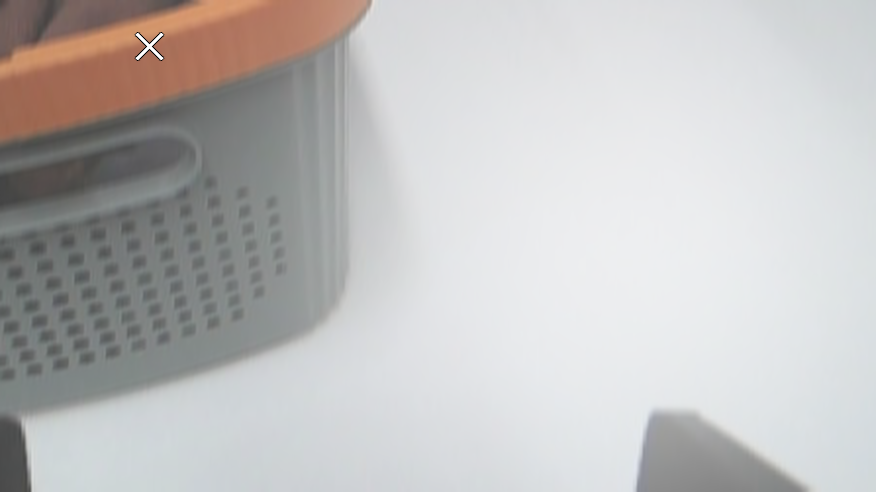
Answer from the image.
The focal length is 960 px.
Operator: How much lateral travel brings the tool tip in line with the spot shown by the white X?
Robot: Estimate: 1.9 in left.
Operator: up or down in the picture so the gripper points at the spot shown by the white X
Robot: Go up.
